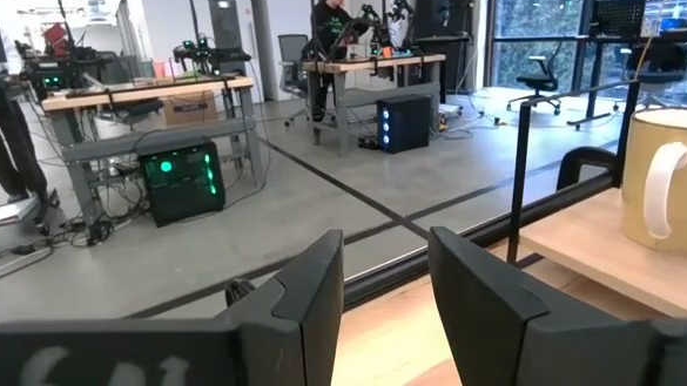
Input: Relative to my gripper, is the handle @ (672, 155) on the left or the right?
(a) left (b) right
Output: (b) right
Input: From the tips of the fingers, how far forward along the approach axis is the handle @ (672, 155)?
(a) 10.3 centimeters (b) 3.0 centimeters (c) 5.6 centimeters (d) 19.2 centimeters
Output: (d) 19.2 centimeters
